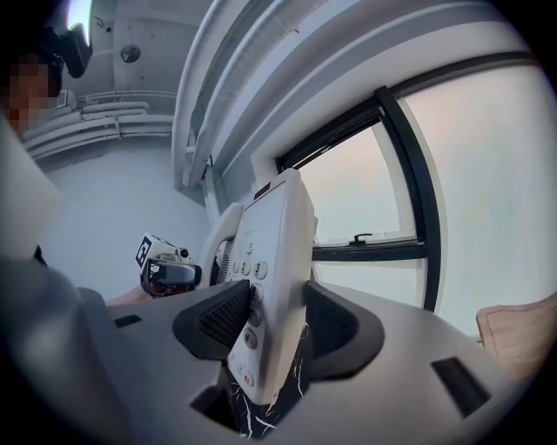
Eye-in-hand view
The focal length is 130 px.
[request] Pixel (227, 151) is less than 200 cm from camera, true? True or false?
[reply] true
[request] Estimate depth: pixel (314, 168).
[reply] 95.4 cm
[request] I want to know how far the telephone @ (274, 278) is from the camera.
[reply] 8.6 cm
